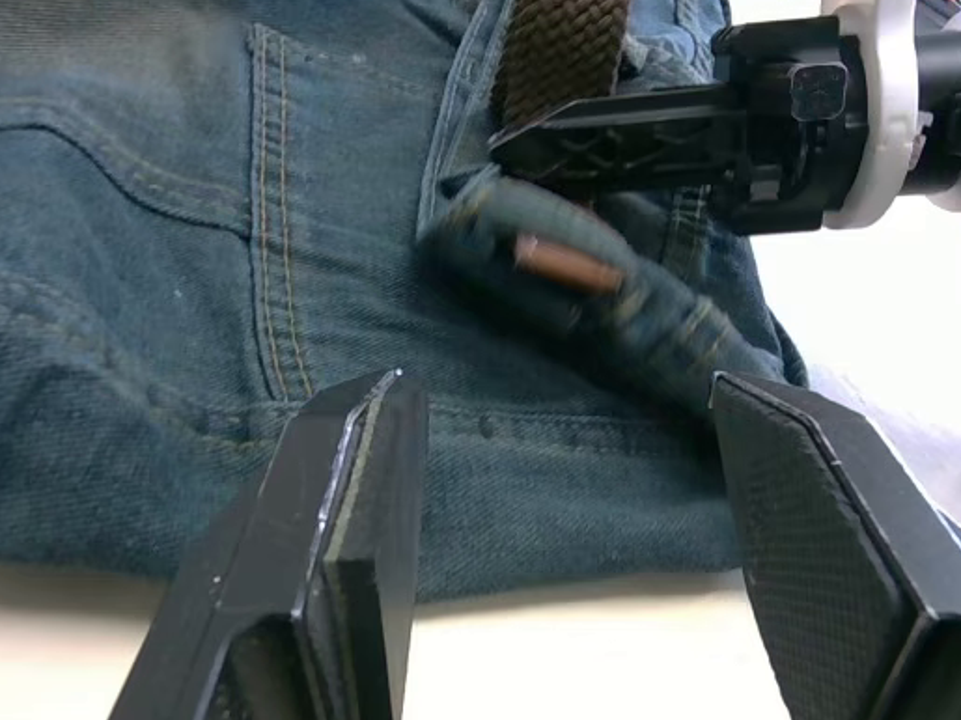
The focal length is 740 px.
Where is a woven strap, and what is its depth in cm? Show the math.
Pixel: (564, 43)
Edge pixels: (510, 23), (619, 48)
Size in pixels = √((619 - 510)² + (48 - 23)²) = 112 px
Actual size ≈ 3.4 cm
Depth = focal length · actual size / size in pixels = 740 · 3.4 / 112 = 22.5 cm
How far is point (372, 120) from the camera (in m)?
0.226
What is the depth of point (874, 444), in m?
0.071
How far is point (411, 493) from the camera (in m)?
0.081
